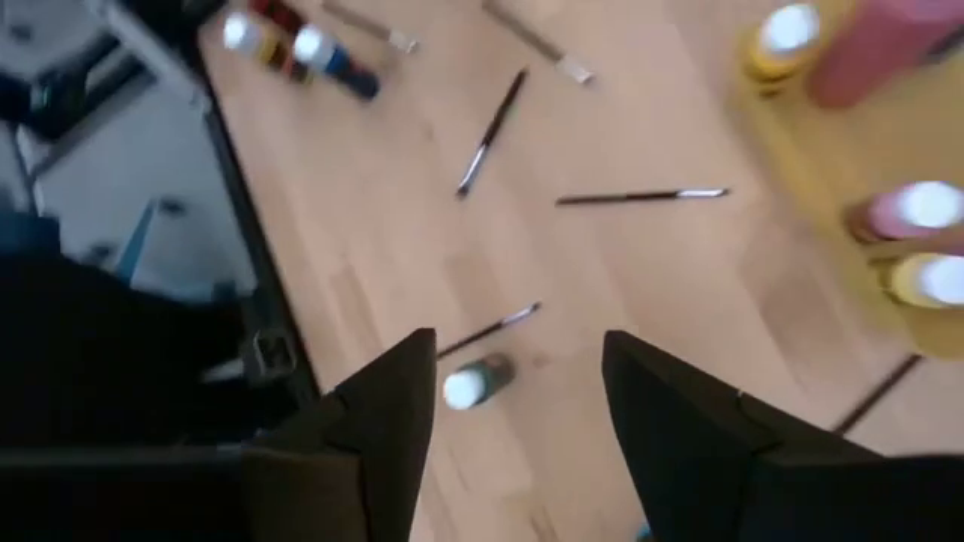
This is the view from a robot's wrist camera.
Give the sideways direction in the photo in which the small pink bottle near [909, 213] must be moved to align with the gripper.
left

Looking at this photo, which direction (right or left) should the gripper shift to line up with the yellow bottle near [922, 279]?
right

